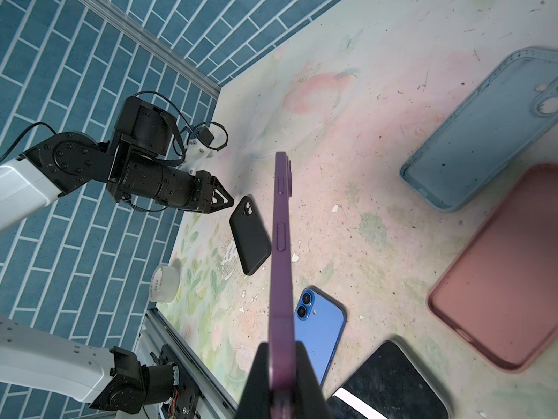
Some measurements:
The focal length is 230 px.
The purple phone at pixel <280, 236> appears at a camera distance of 3.8 inches.
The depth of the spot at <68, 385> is 12.9 inches.
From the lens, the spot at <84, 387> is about 13.4 inches away.
